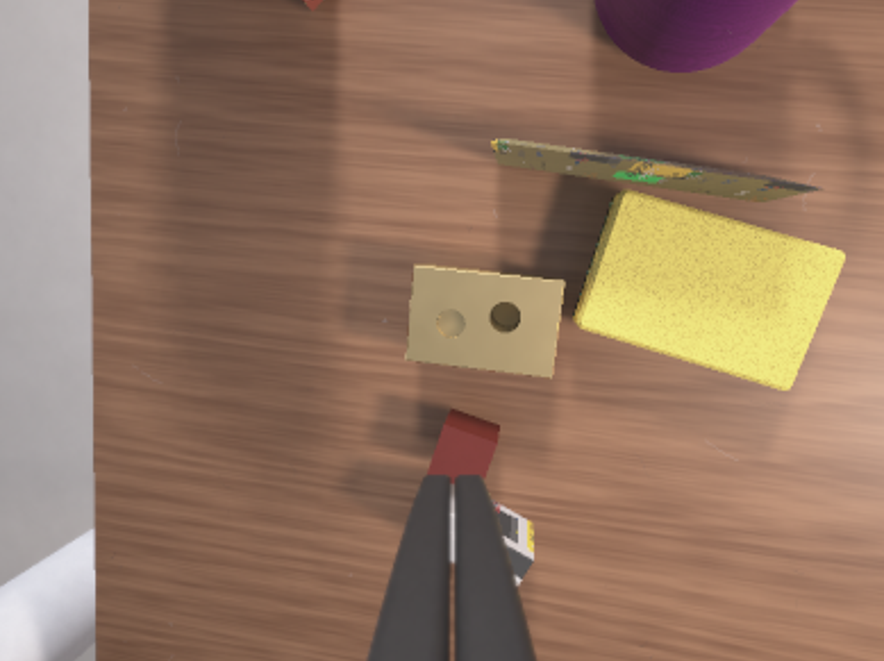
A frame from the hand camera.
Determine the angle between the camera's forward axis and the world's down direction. 12°
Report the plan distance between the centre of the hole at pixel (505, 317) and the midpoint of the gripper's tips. 0.018 meters
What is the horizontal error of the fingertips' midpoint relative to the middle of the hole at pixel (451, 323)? 0.026 meters
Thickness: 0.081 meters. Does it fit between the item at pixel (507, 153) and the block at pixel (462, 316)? No
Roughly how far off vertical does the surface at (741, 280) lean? 90°
